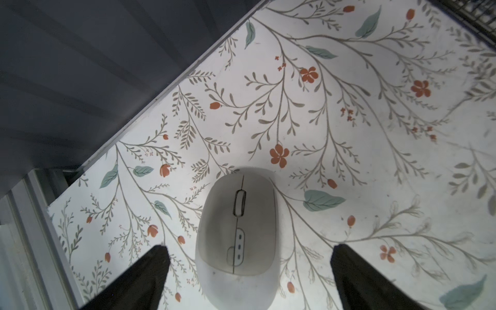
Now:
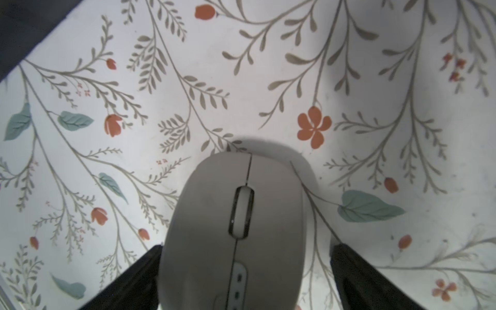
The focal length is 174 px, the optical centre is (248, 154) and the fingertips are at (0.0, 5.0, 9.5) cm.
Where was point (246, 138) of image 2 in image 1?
[241, 167]
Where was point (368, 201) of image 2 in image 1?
[321, 195]
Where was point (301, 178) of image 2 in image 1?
[277, 187]
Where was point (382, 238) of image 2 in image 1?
[336, 220]
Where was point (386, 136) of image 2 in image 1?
[321, 154]
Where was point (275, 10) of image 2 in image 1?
[250, 100]
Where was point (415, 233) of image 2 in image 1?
[355, 213]
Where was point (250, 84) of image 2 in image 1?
[241, 137]
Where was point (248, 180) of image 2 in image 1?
[242, 186]
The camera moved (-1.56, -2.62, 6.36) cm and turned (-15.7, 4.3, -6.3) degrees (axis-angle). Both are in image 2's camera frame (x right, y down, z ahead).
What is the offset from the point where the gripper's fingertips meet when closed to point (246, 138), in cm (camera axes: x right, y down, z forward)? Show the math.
Same point in image 1: (241, 167)
Lens distortion: small, but non-square pixels can throw off triangulation
Depth ≈ 9.7 cm
Right of the camera = (x - centre x) * depth / focal length = (246 - 248) * 9.7 / 174 = -0.1 cm
Down from the camera = (y - centre y) * depth / focal length = (138 - 154) * 9.7 / 174 = -0.9 cm
Offset = (right, down, depth) - fingertips = (-0.1, -0.9, 9.7) - (0.0, 5.0, 9.5) = (-0.1, -5.9, 0.2) cm
Between the fingers? no
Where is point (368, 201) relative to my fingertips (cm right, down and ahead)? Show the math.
Same point in image 1: (321, 195)
Lens distortion: small
Corrected for the turn = (321, 195) rotated by (15.7, -4.3, 6.3) degrees = (302, 153)
Parallax in x = 302 - 368 = -66 px
Pixels from centre = 302 - 248 = 54 px
Depth = (focal length * move right - pixels from centre * move ahead) / parallax = (174 * (-1.56) - 54 * 6.36) / (-66) = (-271.44 - 343.44) / (-66) = -614.88 / (-66) = 9.3 cm
Right of the camera ≈ 6.4 cm
Down from the camera ≈ 2.3 cm
Offset = (right, down, depth) - fingertips = (6.4, 2.3, 9.3) - (0.0, 5.0, 9.5) = (6.4, -2.7, -0.2) cm
Between the fingers? no
